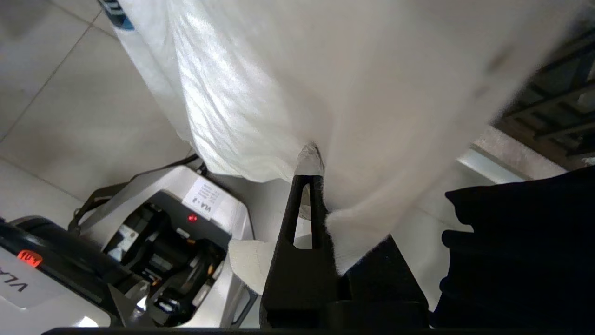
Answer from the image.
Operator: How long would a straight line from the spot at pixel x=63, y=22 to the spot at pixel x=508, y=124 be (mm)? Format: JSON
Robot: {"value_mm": 1638}
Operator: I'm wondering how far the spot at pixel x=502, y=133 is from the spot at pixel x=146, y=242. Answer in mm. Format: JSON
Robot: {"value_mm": 1142}
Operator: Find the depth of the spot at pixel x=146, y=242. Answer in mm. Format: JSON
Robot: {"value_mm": 891}
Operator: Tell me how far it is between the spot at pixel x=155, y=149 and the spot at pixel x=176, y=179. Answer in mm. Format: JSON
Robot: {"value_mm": 321}
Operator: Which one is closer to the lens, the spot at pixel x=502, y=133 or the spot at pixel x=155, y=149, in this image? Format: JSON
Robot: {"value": "spot at pixel x=502, y=133"}
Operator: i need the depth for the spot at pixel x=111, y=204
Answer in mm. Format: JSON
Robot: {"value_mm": 876}
